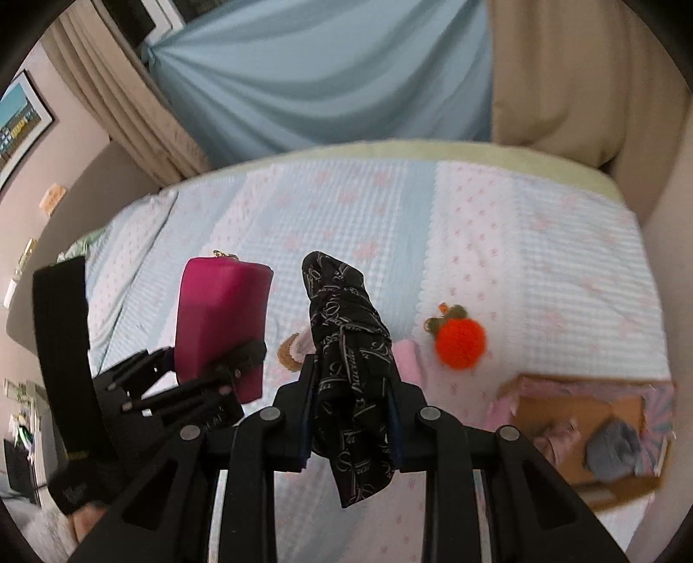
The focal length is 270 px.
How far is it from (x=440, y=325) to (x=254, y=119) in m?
1.037

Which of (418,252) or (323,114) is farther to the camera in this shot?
(323,114)

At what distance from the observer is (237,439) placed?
6.3cm

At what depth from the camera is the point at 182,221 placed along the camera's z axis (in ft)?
2.652

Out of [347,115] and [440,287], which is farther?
[347,115]

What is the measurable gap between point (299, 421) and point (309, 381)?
0.078ft

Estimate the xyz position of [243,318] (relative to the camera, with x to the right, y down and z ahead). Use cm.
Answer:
(-6.6, 1.5, 16.1)

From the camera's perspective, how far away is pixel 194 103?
0.793m

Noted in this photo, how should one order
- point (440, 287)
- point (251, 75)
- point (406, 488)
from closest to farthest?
1. point (406, 488)
2. point (440, 287)
3. point (251, 75)

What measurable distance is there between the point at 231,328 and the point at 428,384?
30.6 cm

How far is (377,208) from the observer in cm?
54.4

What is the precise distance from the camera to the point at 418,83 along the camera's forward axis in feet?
2.065

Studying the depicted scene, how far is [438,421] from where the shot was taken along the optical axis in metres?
0.072

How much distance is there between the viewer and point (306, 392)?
9.2 centimetres

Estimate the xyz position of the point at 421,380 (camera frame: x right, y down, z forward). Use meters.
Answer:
(0.107, 0.122, 0.360)

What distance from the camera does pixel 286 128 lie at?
2.932 feet

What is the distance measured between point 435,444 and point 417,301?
0.377 metres

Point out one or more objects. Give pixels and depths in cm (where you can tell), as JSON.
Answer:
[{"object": "black patterned cloth", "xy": [351, 373], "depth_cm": 10.4}, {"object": "cardboard box", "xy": [585, 438]}, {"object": "bedspread", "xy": [542, 269], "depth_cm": 37.8}, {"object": "orange fuzzy pumpkin toy", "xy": [459, 342], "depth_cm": 33.0}]
